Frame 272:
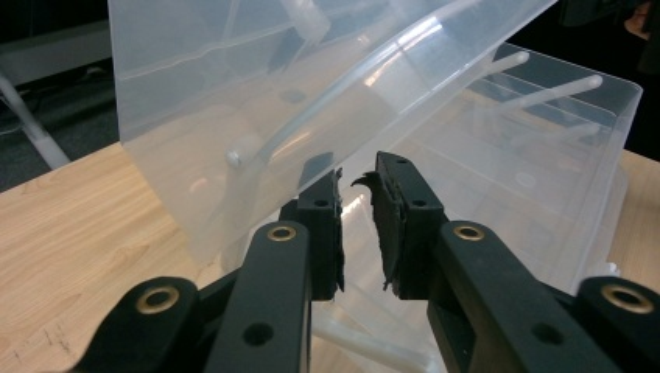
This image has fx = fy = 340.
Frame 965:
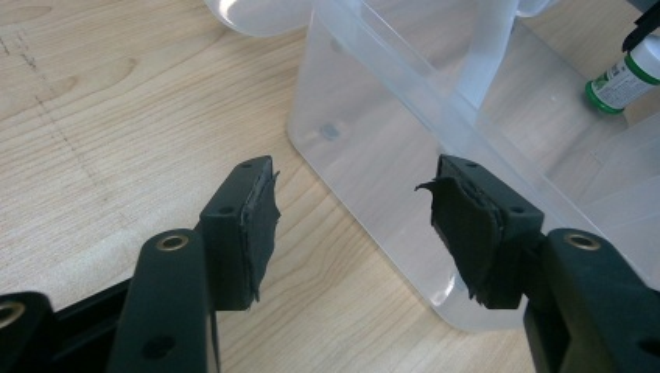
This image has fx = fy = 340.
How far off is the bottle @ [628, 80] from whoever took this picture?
11.0 inches
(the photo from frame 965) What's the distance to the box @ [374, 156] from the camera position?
6.4 inches
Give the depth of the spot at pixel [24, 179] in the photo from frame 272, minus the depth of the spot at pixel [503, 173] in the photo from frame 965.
45.6 inches
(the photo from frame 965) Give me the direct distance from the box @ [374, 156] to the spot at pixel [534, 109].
8.1 inches
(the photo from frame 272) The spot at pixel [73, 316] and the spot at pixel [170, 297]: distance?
11.9 inches
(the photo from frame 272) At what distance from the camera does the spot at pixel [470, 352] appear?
2.7 inches
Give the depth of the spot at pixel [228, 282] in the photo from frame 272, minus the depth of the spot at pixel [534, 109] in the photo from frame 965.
-8.6 inches
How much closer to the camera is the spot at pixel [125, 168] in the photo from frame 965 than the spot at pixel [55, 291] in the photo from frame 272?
4.8 inches
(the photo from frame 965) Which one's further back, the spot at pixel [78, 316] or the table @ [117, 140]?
The table @ [117, 140]
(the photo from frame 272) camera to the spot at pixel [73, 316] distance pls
11.1 inches
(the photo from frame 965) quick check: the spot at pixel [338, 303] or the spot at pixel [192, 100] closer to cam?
The spot at pixel [338, 303]
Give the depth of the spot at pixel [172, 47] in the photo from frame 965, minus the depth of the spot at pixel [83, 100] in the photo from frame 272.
-55.7 inches
